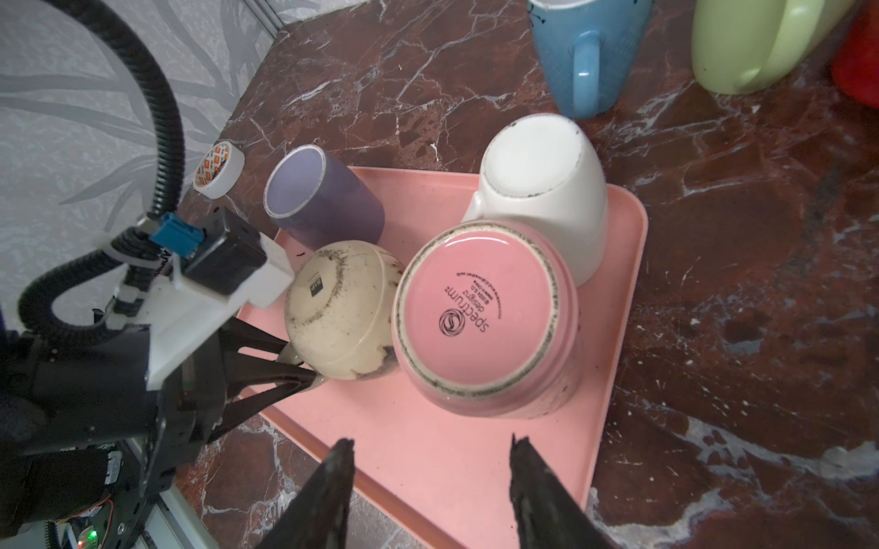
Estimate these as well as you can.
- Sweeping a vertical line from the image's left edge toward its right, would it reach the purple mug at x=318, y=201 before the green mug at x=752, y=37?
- yes
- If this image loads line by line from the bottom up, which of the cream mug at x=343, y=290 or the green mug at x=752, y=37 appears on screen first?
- the cream mug
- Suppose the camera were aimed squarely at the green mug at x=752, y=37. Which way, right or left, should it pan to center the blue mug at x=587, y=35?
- left
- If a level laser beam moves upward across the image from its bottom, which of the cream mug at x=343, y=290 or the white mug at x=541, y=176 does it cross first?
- the cream mug
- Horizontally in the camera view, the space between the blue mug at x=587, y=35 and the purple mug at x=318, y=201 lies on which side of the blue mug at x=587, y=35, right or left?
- left
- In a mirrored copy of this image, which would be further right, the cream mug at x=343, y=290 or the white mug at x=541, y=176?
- the cream mug
